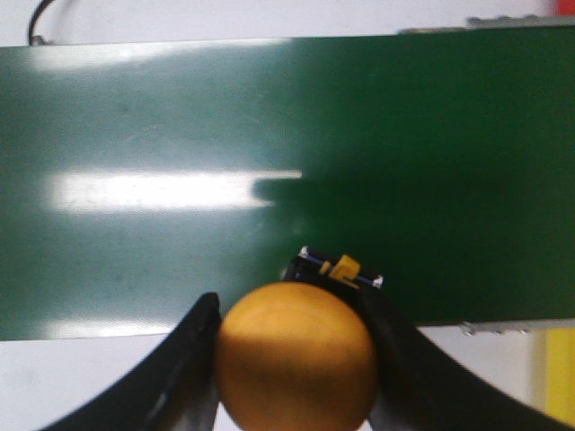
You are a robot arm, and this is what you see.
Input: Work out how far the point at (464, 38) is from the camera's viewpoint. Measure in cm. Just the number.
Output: 21.9
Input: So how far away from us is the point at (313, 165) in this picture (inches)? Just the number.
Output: 8.8
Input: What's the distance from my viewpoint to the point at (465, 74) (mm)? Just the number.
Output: 220
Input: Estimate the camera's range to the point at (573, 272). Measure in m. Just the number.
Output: 0.222
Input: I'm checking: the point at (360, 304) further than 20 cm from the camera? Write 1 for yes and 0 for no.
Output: 0
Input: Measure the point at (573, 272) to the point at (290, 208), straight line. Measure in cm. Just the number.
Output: 14.5
